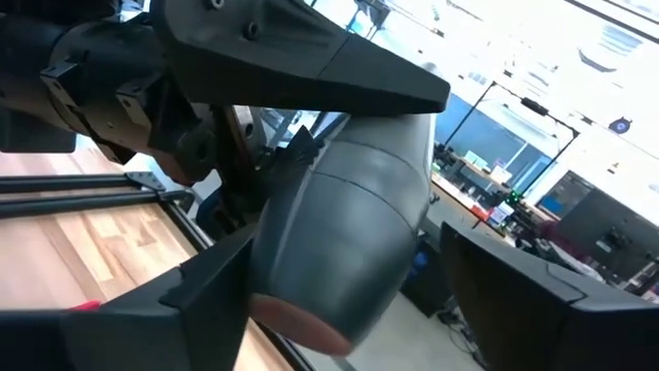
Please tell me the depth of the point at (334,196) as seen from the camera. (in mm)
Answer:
Seen from the camera, the point at (334,196) lies at a depth of 76 mm.
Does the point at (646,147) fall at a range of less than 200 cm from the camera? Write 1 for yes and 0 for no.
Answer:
0
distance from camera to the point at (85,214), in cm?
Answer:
From the viewpoint of this photo, the point at (85,214) is 57.4 cm away.
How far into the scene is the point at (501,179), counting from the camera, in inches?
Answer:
Along the camera's viewing axis, the point at (501,179) is 137.0 in out.
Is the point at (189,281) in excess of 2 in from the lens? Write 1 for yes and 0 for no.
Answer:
1
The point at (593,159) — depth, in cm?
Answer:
The z-distance from the camera to the point at (593,159) is 338.9 cm.
